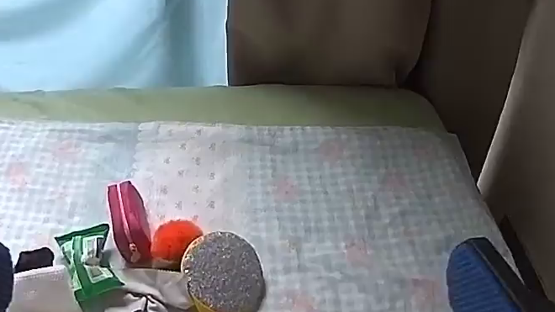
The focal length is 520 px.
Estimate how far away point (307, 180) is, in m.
0.776
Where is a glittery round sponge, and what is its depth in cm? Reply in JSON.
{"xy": [224, 277], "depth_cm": 59.2}
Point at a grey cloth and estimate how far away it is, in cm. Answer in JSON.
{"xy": [155, 299], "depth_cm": 60.5}
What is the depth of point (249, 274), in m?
0.608
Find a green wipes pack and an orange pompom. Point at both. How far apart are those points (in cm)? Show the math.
Green wipes pack: at (87, 261), depth ≈ 61.5 cm
Orange pompom: at (176, 239), depth ≈ 62.4 cm
Offset across the image ≈ 11.7 cm
Depth offset = 62.4 - 61.5 = 0.9 cm
Straight-line distance = √(offset across the image² + depth offset²) = √(11.7² + 0.9²) = 11.7 cm
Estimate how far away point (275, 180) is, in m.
0.778
